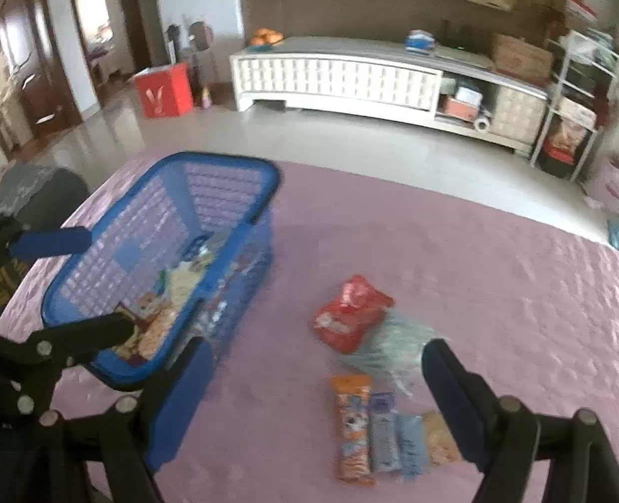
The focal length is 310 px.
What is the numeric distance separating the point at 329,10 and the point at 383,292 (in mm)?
1716

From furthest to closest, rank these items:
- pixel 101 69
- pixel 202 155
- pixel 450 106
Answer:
pixel 101 69
pixel 450 106
pixel 202 155

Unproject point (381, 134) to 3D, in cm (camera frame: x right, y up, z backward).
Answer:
(35.0, 57.5, -139.9)

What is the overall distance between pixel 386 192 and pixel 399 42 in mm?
1444

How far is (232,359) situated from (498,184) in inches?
52.11

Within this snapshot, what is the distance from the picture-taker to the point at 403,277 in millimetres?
357

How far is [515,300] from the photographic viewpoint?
321mm

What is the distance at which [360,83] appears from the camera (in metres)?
1.338

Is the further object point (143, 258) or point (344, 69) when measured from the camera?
point (344, 69)

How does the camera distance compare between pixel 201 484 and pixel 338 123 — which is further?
pixel 338 123

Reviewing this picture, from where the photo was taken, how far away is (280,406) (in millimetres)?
266

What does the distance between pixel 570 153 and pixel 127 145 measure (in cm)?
251.2

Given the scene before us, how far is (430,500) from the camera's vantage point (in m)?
0.191

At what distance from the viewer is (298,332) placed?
31.8 cm

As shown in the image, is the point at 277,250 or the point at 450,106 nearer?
the point at 277,250

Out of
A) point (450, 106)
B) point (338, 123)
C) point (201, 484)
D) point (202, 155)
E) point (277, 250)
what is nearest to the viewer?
point (201, 484)

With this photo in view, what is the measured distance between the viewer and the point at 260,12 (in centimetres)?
143.2

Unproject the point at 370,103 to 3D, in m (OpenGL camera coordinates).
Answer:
(0.306, 0.750, -1.397)

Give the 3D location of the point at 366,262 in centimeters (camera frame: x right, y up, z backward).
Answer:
(7.1, -1.4, -37.4)

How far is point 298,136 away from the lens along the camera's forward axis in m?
1.423

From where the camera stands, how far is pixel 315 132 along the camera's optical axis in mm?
1435

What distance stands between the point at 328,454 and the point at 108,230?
317mm

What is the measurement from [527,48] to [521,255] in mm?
1303
